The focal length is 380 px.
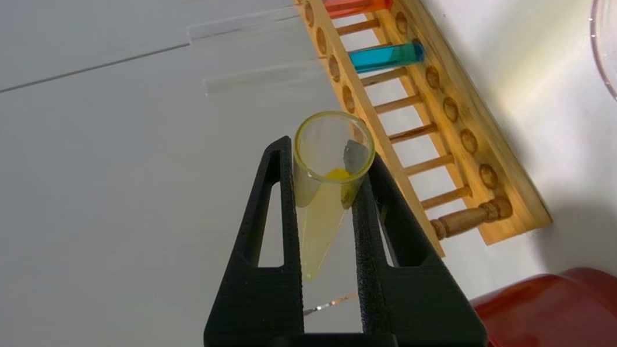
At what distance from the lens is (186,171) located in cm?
47.2

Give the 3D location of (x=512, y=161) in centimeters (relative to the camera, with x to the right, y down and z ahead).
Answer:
(14.0, -0.9, 26.4)

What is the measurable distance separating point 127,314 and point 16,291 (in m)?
0.131

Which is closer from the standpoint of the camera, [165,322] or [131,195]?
[165,322]

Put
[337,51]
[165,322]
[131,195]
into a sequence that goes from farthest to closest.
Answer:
[131,195] > [165,322] > [337,51]

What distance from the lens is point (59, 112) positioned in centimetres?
48.3

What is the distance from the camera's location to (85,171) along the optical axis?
1.509 ft

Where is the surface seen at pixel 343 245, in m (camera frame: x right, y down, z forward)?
(0.041, 0.086, 0.456)

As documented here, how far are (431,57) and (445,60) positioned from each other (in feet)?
0.041

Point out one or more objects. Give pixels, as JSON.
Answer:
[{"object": "tube", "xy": [321, 213]}]

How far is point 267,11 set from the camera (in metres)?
0.569

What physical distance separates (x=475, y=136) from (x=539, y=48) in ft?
0.246

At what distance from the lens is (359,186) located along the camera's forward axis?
112mm

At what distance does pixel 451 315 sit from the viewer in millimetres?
72

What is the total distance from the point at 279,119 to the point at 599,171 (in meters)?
0.362

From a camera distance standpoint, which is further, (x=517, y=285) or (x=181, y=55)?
(x=181, y=55)

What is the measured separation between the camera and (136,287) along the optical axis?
0.421 metres

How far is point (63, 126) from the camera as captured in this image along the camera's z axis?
0.477 m
